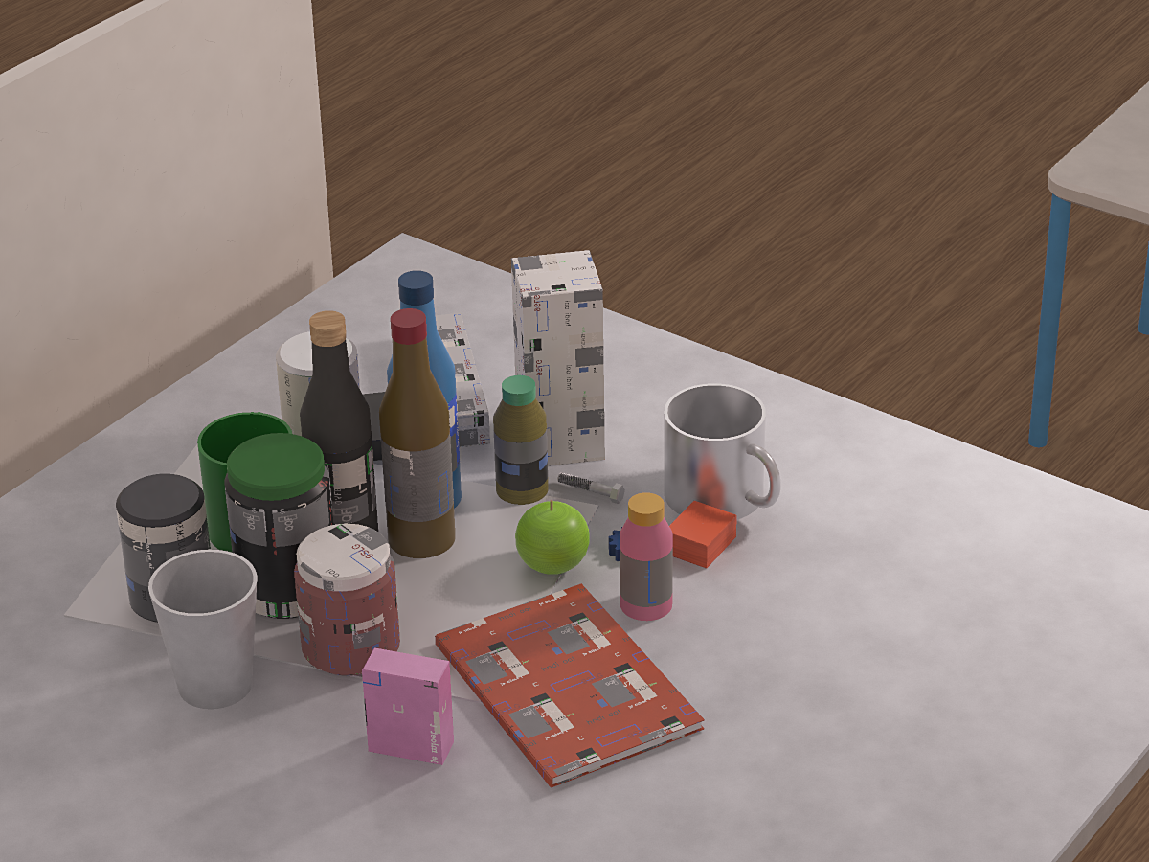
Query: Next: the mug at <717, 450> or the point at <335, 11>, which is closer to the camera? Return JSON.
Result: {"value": "mug at <717, 450>"}
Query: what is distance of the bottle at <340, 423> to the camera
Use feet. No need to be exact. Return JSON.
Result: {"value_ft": 7}
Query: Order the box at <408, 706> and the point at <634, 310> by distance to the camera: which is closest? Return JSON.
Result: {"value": "box at <408, 706>"}
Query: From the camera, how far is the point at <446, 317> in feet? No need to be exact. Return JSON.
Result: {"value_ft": 9}
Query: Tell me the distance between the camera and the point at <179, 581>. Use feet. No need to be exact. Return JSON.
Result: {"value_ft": 7}
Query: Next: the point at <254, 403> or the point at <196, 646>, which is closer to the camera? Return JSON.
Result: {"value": "point at <196, 646>"}
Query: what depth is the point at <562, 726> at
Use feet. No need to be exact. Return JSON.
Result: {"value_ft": 7}
